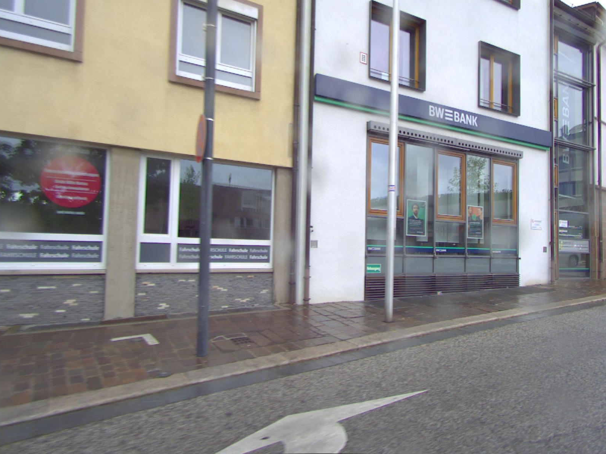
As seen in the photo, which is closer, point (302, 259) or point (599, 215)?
point (302, 259)

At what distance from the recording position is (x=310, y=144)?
7984 mm

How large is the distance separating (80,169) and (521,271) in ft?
36.7

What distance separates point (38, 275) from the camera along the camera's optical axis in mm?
6317

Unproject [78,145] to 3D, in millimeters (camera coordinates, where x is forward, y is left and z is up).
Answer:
(7290, 4197, 1466)

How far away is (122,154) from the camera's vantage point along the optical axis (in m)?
6.81

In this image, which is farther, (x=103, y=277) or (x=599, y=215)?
(x=599, y=215)

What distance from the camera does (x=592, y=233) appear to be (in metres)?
13.0

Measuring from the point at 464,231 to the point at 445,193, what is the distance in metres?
1.14

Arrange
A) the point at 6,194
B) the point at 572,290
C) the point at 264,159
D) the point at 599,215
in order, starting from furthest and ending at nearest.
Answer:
the point at 599,215 → the point at 6,194 → the point at 572,290 → the point at 264,159

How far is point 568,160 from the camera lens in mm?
13026

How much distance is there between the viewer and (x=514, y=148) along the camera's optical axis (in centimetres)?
1038

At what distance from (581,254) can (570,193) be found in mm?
2217

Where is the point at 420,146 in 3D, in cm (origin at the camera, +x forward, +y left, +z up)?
(979, -315, 205)

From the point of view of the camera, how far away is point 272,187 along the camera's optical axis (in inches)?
315

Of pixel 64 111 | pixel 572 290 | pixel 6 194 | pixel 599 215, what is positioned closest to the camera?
pixel 64 111

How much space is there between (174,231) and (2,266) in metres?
2.59

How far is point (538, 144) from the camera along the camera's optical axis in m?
10.9

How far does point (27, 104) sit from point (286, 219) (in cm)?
475

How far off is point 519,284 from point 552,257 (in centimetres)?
316

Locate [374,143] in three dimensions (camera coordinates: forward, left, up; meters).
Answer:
(8.99, -1.74, 1.95)

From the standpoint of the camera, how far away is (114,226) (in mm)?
6732
